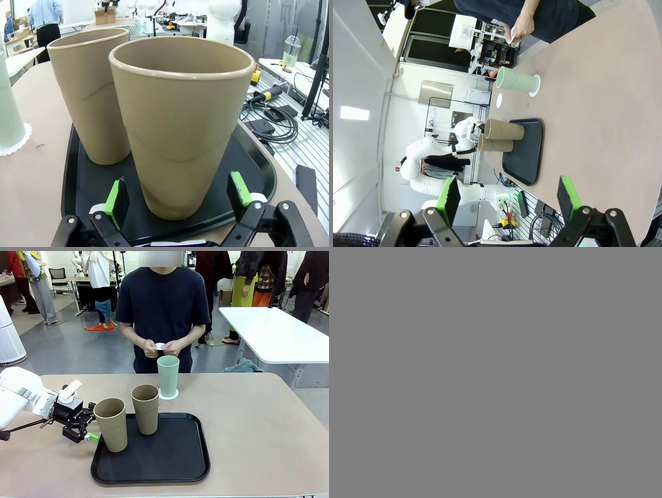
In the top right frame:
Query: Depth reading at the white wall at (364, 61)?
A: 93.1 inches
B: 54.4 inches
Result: A
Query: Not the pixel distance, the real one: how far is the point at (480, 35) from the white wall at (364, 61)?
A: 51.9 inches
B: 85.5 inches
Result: B
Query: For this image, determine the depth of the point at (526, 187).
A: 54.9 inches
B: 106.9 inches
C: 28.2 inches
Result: C
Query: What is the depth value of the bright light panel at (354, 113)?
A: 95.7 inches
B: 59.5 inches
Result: A
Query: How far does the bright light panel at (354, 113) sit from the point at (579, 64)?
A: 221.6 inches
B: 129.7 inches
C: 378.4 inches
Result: B
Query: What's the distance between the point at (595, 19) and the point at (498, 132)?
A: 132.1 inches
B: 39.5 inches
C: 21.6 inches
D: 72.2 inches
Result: C
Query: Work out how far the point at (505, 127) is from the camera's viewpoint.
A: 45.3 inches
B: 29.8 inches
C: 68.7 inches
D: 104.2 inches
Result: B
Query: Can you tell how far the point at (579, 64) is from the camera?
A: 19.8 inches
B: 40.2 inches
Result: A
